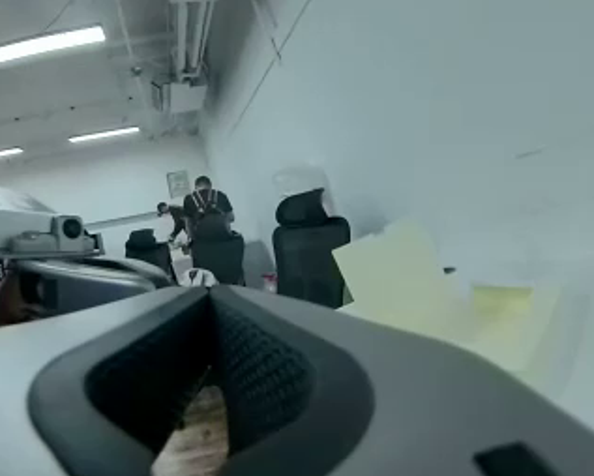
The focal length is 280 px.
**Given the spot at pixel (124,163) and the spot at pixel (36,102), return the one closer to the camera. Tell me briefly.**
The spot at pixel (36,102).

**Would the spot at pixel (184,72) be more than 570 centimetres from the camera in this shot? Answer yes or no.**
No

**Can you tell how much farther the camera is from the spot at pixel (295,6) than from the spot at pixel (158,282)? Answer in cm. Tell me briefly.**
By about 121 centimetres.

